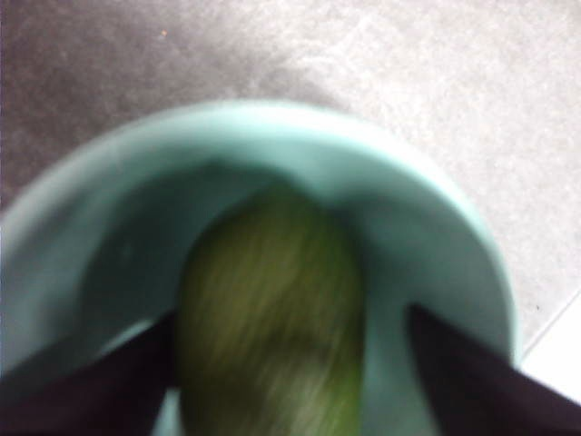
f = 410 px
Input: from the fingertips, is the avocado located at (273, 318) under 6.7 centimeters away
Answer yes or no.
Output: Yes.
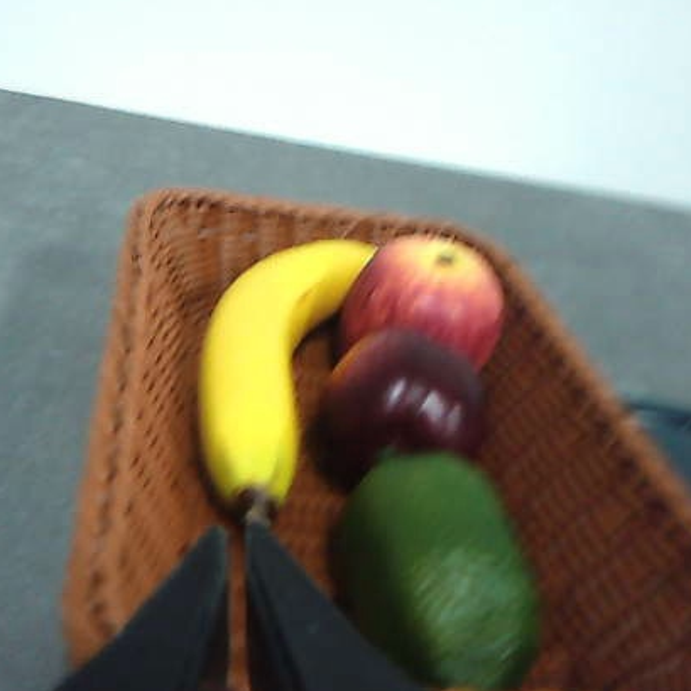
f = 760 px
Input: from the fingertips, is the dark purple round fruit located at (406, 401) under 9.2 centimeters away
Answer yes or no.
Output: No.
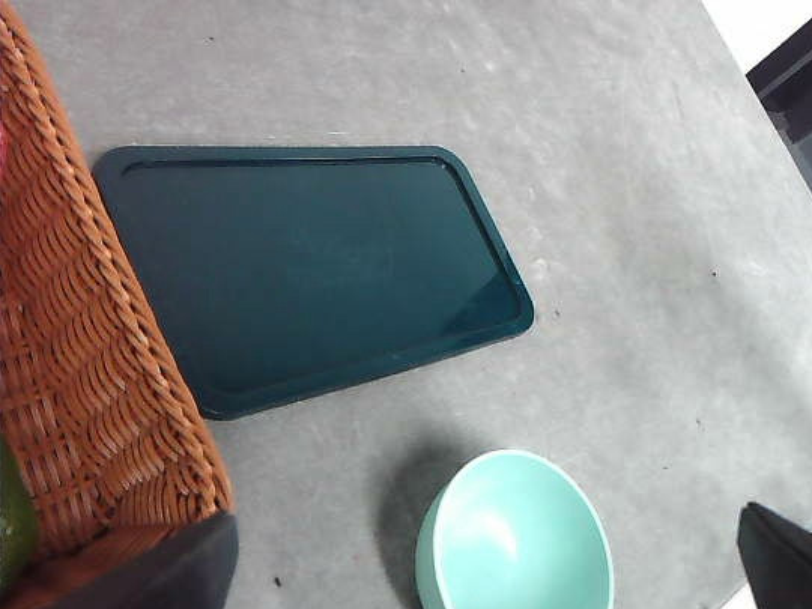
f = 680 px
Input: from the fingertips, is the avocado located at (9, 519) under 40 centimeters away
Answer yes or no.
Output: Yes.
